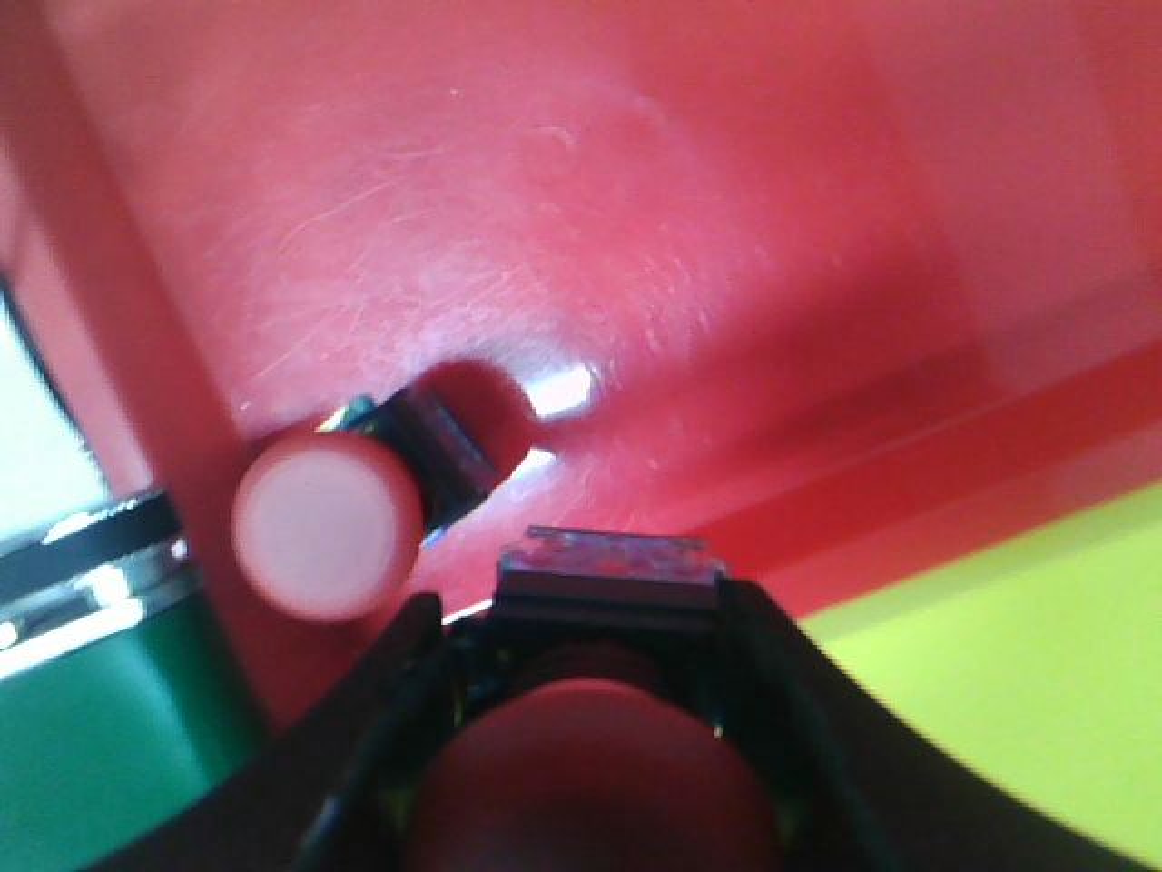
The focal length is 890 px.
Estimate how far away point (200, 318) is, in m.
0.255
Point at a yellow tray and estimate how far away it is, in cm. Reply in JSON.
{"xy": [1019, 671], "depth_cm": 24.7}
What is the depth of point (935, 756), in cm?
7.5
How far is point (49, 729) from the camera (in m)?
0.198
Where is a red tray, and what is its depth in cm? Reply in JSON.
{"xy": [638, 218], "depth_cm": 24.2}
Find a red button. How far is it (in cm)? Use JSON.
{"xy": [581, 771], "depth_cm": 8.1}
